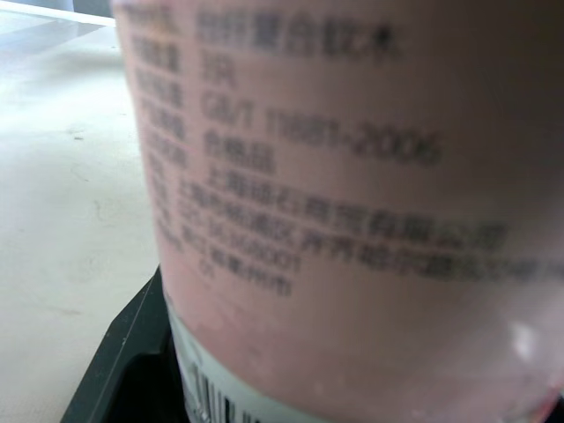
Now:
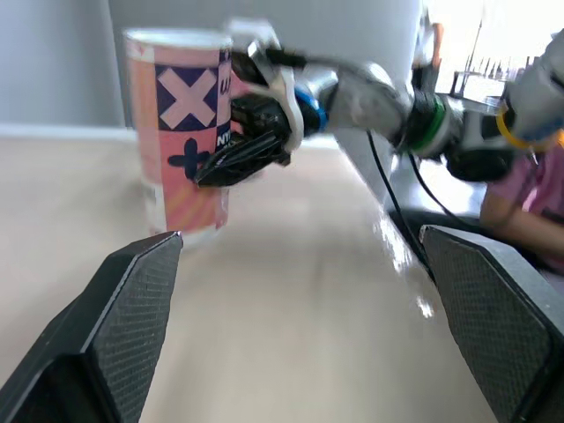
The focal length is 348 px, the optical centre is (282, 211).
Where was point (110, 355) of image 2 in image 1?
on the gripper
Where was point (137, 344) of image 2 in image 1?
on the gripper
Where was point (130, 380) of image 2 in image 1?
on the gripper
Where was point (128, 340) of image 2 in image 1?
on the gripper
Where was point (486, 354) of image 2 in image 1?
on the gripper
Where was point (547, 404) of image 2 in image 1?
on the gripper
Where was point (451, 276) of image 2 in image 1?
on the gripper
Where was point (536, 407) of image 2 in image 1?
on the gripper
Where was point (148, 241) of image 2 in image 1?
on the gripper
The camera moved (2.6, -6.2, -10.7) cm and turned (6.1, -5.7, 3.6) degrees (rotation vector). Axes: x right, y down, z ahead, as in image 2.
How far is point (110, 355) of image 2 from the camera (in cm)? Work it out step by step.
Same point in image 1: it moves with the camera, so can't triangulate
Depth ≈ 6.1 cm
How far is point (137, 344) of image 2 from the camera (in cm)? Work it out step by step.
Same point in image 1: it moves with the camera, so can't triangulate
Depth ≈ 7.0 cm
